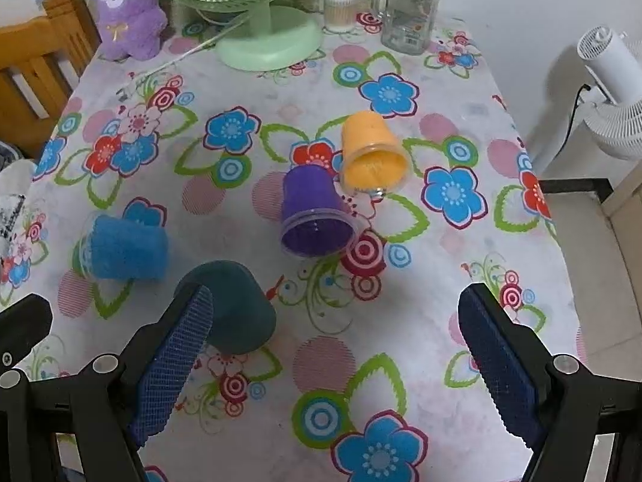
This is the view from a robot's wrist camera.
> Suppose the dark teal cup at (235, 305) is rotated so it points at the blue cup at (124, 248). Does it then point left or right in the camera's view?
left
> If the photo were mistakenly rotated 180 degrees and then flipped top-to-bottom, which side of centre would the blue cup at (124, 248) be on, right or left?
right
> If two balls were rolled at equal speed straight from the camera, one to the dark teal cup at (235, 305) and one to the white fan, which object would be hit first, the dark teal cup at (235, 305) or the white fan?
the dark teal cup
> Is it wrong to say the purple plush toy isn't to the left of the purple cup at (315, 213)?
yes
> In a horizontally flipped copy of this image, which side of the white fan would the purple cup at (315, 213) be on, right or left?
right
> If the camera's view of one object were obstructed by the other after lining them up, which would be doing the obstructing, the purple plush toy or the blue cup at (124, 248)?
the blue cup
